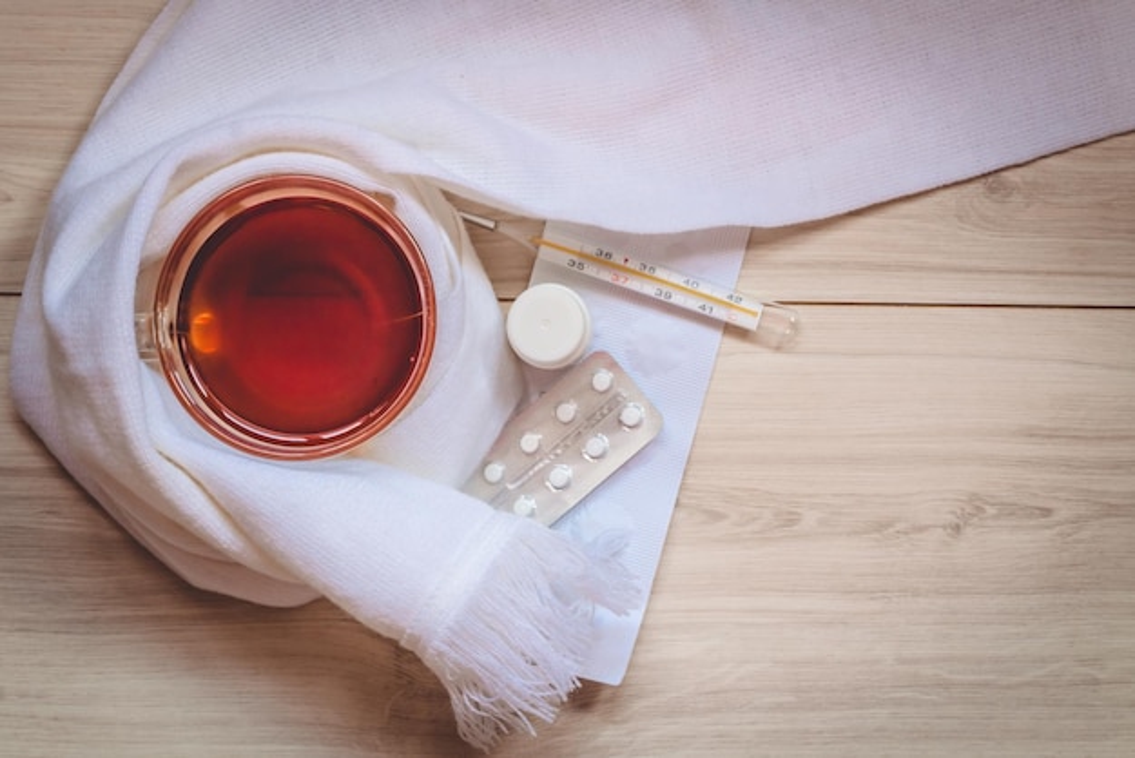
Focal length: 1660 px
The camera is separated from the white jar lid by 58.1 centimeters.
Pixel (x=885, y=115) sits 59.8 centimeters from the camera.
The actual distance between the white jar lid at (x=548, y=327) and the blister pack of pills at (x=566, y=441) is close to 4.1 centimeters.
